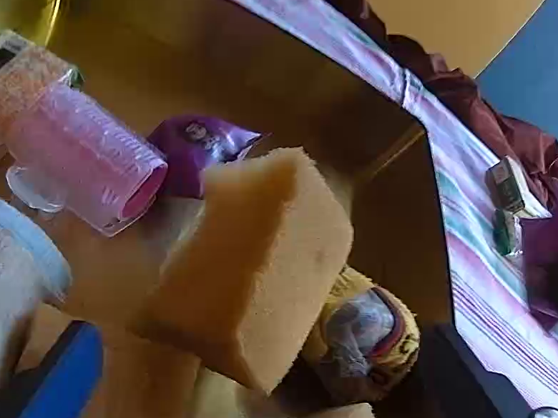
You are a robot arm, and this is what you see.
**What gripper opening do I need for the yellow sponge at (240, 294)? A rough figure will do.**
54 millimeters or so.

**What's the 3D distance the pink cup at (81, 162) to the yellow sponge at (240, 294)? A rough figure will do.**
That's roughly 87 millimeters.

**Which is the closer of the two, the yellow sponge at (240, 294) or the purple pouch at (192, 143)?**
That's the yellow sponge.

